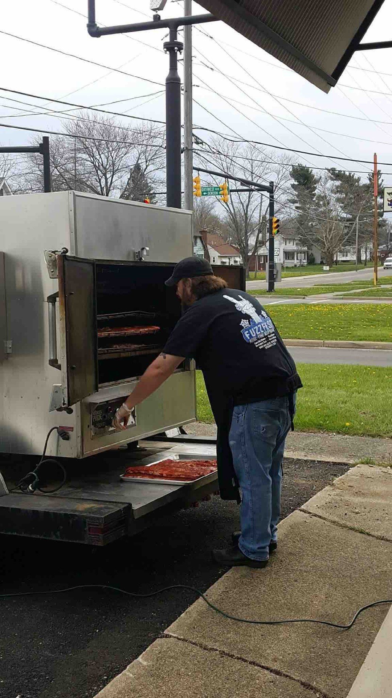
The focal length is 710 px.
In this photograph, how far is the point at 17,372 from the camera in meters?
4.27

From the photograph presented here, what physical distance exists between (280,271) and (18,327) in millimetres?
39206

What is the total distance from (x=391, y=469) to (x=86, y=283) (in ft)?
12.0

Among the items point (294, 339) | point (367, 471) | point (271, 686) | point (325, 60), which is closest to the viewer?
point (271, 686)

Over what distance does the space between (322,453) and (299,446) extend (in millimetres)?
323

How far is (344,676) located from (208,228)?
223 feet

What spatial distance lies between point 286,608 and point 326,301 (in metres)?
26.5

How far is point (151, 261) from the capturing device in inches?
190

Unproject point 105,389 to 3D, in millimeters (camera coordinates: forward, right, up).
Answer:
(4352, -557, -247)

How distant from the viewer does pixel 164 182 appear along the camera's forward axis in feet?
151

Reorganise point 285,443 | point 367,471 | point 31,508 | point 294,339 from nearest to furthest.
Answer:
1. point 31,508
2. point 367,471
3. point 285,443
4. point 294,339

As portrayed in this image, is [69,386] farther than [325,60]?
No

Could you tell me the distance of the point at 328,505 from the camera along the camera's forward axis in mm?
5293

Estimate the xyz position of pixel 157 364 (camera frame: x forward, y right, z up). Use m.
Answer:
(4.11, -0.22, -0.09)

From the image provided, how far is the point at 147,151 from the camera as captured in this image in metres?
43.2

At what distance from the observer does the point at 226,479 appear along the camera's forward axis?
4176mm

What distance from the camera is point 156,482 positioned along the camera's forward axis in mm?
4402

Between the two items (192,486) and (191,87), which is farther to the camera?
(191,87)

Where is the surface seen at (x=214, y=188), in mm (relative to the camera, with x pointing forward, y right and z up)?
(25156, 665, 5687)

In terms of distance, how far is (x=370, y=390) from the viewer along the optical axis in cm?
962

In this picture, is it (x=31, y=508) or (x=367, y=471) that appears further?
(x=367, y=471)

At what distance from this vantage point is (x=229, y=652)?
3225 mm

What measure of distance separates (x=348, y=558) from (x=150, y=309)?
7.66 ft
